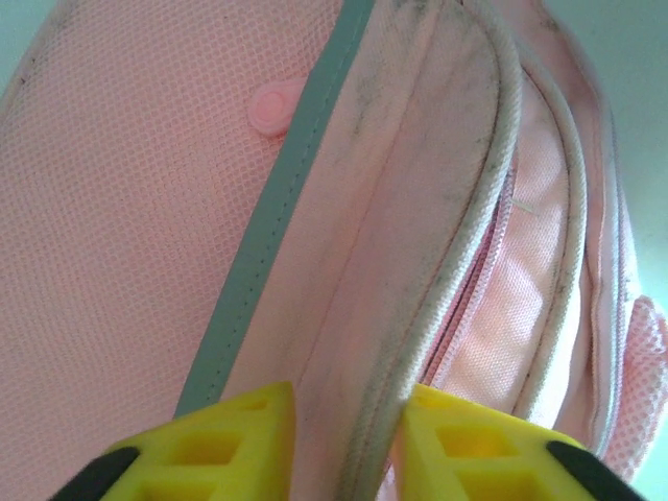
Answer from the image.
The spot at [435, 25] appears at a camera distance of 3.7 inches.
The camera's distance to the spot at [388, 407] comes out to 2.9 inches.
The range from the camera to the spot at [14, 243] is 4.7 inches.
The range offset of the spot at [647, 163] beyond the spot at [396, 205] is 4.9 inches.
